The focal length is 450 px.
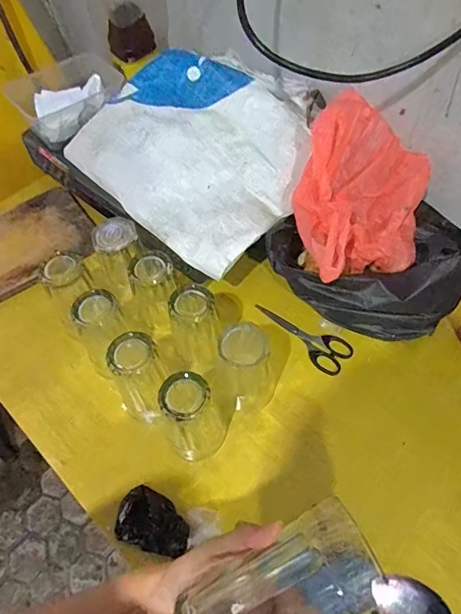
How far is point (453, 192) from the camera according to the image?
0.62 meters

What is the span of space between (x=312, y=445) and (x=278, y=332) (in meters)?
0.17

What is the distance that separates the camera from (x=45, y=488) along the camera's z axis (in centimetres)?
126.8

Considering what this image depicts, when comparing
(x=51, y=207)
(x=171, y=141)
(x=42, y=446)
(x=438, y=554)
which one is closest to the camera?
(x=438, y=554)

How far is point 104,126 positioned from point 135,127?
63 mm

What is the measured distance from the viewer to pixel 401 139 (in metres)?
0.61

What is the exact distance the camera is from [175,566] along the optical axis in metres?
0.32

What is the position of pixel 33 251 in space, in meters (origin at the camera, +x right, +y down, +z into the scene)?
(-0.324, -0.092, 0.746)

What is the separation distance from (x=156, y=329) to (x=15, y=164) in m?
0.69

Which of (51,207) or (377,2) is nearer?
(377,2)

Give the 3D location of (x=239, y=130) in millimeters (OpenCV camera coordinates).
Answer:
(14, -261, 669)

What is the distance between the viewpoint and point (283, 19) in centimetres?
62.8

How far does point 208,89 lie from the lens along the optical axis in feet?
2.29

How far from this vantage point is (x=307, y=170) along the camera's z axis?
0.60 metres

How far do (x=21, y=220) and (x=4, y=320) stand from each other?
0.19 metres

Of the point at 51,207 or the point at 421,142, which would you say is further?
the point at 51,207

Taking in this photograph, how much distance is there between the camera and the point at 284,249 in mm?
591

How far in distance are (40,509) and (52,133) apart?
100.6 centimetres

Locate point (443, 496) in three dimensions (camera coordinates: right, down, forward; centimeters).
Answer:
(25.4, 22.7, 54.1)

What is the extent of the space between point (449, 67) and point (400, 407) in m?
0.41

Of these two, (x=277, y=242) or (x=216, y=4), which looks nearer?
(x=277, y=242)

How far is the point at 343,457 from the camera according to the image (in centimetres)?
56.3

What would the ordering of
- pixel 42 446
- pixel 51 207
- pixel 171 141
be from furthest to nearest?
pixel 51 207, pixel 171 141, pixel 42 446
